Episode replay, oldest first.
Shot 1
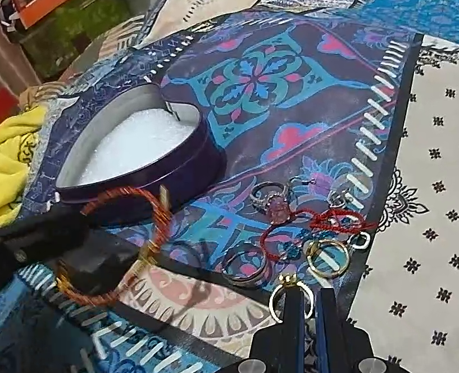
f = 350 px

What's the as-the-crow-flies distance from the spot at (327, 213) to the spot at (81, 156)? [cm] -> 16.2 centimeters
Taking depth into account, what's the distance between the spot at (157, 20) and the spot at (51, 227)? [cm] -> 51.9 centimeters
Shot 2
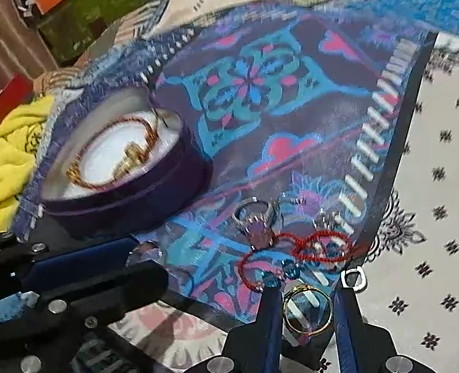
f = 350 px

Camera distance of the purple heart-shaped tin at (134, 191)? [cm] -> 17.2 centimeters
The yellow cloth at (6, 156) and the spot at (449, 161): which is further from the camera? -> The yellow cloth at (6, 156)
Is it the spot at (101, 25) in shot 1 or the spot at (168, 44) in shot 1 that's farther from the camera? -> The spot at (101, 25) in shot 1
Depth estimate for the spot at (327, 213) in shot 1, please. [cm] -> 17.0 centimeters
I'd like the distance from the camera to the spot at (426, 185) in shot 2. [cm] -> 14.8 centimeters
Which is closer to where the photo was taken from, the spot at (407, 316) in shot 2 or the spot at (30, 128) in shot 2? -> The spot at (407, 316) in shot 2
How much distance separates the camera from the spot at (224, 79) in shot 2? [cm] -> 23.8 centimeters
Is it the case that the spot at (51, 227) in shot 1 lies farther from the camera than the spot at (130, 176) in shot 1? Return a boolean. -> False
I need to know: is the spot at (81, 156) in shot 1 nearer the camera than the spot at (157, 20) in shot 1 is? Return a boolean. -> True
